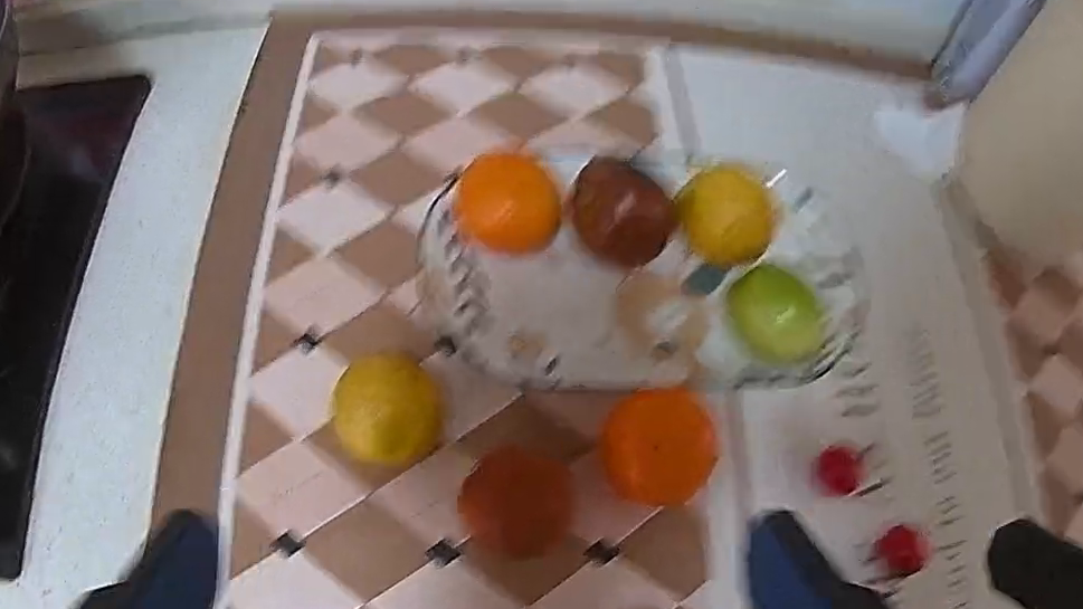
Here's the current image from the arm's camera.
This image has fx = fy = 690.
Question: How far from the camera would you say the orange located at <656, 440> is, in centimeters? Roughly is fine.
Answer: The camera is 32 cm from the orange located at <656, 440>.

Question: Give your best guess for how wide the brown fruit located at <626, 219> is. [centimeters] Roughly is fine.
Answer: Probably around 6 cm.

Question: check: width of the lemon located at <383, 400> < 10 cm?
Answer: Yes

